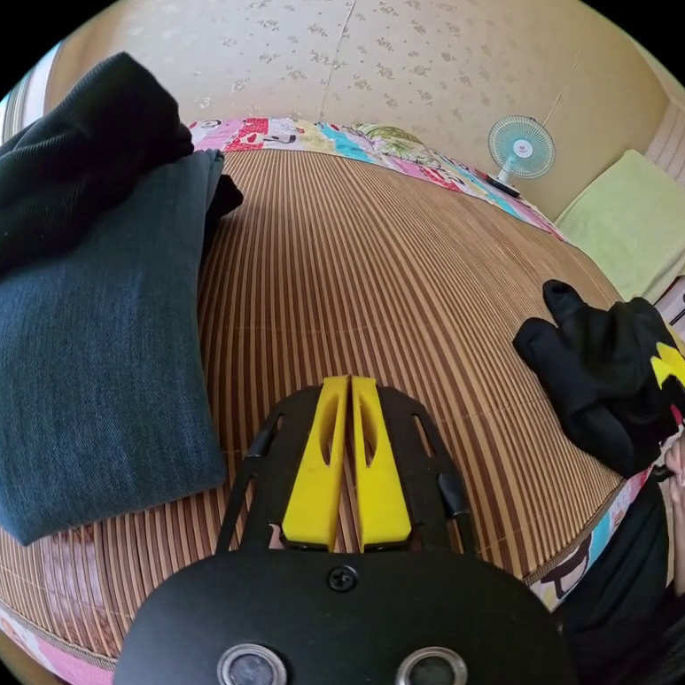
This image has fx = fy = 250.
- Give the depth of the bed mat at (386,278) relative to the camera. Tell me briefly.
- Looking through the camera, the bed mat at (386,278) is about 0.276 m away.
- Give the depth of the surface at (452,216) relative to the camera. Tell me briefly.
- Looking through the camera, the surface at (452,216) is about 0.498 m away.
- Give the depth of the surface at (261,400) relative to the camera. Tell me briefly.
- Looking through the camera, the surface at (261,400) is about 0.164 m away.
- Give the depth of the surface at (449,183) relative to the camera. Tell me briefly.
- Looking through the camera, the surface at (449,183) is about 0.778 m away.
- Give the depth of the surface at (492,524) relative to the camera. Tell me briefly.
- Looking through the camera, the surface at (492,524) is about 0.136 m away.
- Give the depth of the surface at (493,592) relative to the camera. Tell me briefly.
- Looking through the camera, the surface at (493,592) is about 0.030 m away.
